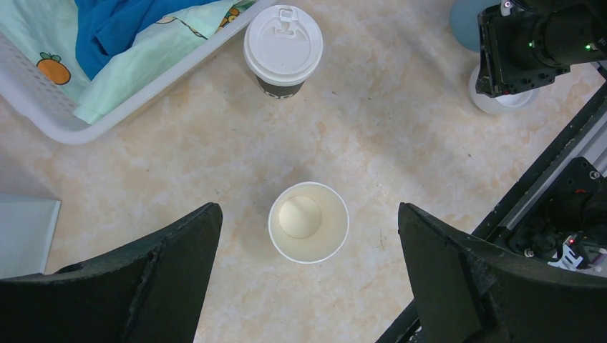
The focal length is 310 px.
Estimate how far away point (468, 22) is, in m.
0.470
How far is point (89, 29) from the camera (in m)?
0.339
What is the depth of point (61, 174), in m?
0.408
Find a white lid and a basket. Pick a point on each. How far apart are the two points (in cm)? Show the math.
White lid: at (283, 37), depth ≈ 34.1 cm
Basket: at (32, 94), depth ≈ 32.4 cm
Offset across the image ≈ 27.3 cm
Depth offset = 34.1 − 32.4 = 1.7 cm
Total distance = √(offset across the image² + depth offset²) = √(27.3² + 1.7²) = 27.4 cm
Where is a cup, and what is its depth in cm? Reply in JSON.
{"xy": [308, 221], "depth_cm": 44.3}
